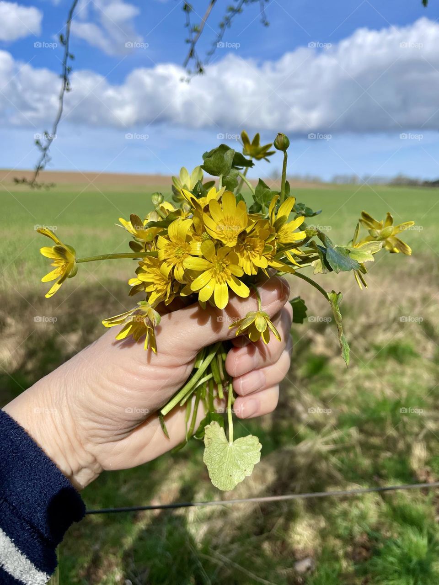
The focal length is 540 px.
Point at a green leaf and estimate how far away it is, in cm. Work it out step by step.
Position in the image: (338, 318)
Endpoints: (333, 290), (347, 365)
Apparent span = sqrt((347 - 333)^2 + (365 - 290)^2) = 76 px
True span ≈ 3.4 cm
Depth = focal length * true span / apparent span = 540 * 3.4 / 76 = 24.2 cm
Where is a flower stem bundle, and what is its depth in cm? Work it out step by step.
Position in the image: (223, 268)
Endpoints: (164, 432), (284, 137)
Apparent span = sqrt((284 - 164)^2 + (432 - 137)^2) = 318 px
True span ≈ 14.3 cm
Depth = focal length * true span / apparent span = 540 * 14.3 / 318 = 24.3 cm
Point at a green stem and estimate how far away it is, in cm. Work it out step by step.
Position in the image: (116, 256)
Endpoints: (76, 259), (157, 253)
Apparent span = sqrt((157 - 76)^2 + (259 - 253)^2) = 81 px
True span ≈ 3.5 cm
Depth = focal length * true span / apparent span = 540 * 3.5 / 81 = 23.3 cm
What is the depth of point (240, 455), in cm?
26.7
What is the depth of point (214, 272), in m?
0.226
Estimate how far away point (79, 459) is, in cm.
30.0
